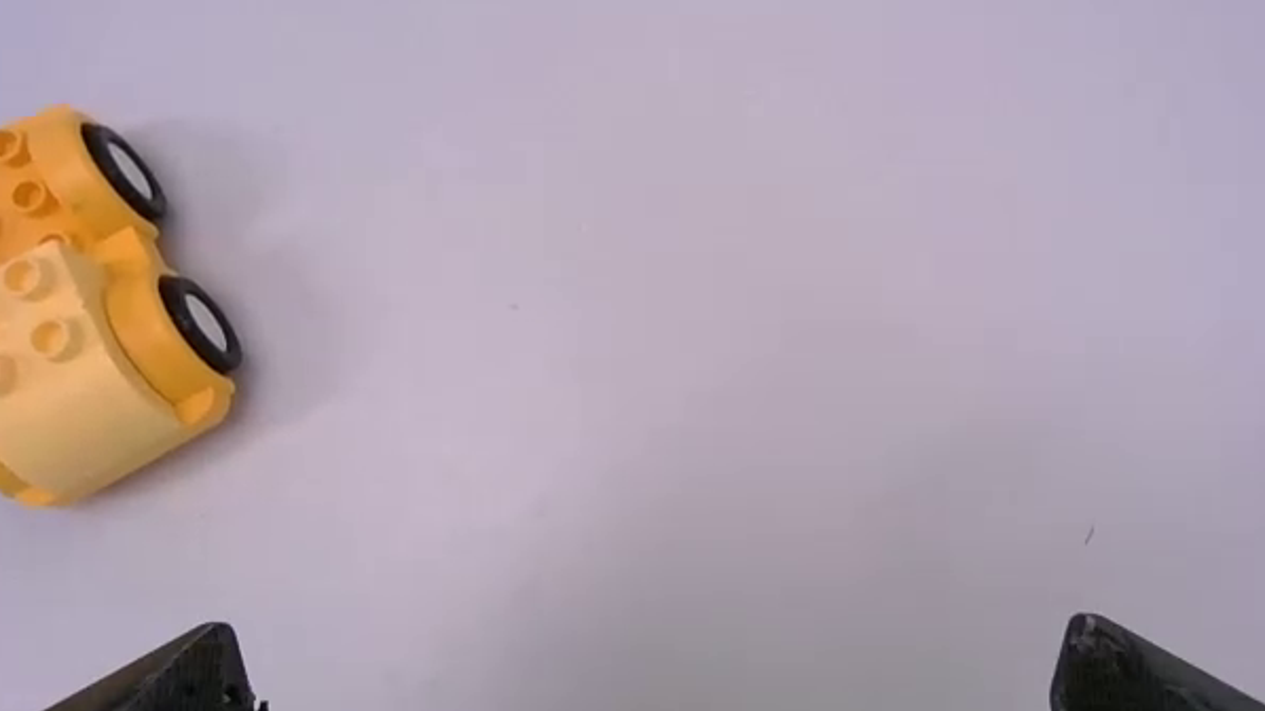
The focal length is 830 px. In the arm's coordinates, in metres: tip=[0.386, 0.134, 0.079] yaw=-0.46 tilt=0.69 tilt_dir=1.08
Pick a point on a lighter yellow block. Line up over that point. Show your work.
Lighter yellow block: at (64, 377)
Spot straight below the gripper: (645, 612)
Error right in the image ≈ -0.126 m
Error up in the image ≈ 0.052 m
Image right, in the arm's axes = (cos(yaw), sin(yaw)) = (cos(-0.46), sin(-0.46)) = (0.896, -0.444)
Image up, in the arm's axes = (-sin(yaw), cos(yaw)) = (0.444, 0.896)
Move = error right × image right + error up × image up = -0.126 × (0.896, -0.444) + 0.052 × (0.444, 0.896) = (-0.090, 0.103) m
Target = tip + move = (0.386, 0.134) + (-0.090, 0.103) = (0.296, 0.237) m
Distance to move = √((-0.090)² + 0.103²) = 0.137 m
Lined up before moving (within 0.02 m)? 0.137 ≥ 0.02, so no
